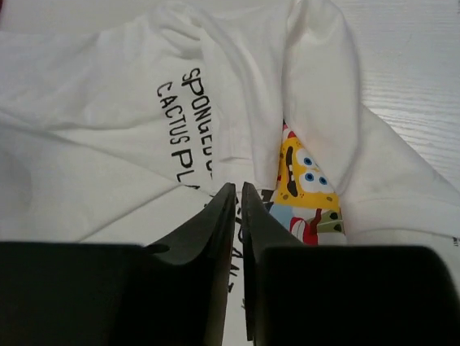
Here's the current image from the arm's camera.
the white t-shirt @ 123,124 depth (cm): 37.2
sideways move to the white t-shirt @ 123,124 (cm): left by 14.6
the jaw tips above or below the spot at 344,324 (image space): above
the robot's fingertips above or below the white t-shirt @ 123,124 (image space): below
